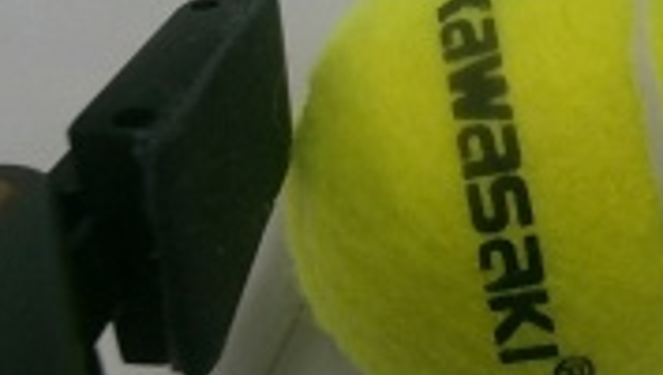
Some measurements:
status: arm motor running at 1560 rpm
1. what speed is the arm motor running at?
1560 rpm
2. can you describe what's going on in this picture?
a close-up shows a bright yellow-green tennis ball with black kawasaki lettering on the right. a dark, blocky gripper finger is right up against its left side, with a plain pale grey background behind them.
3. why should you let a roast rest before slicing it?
resting helps the meat hold onto its juices so it stays moist when you cut it.
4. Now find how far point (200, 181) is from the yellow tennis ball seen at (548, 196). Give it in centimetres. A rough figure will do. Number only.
3
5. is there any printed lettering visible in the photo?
yes, there is
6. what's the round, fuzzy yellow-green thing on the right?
a tennis ball
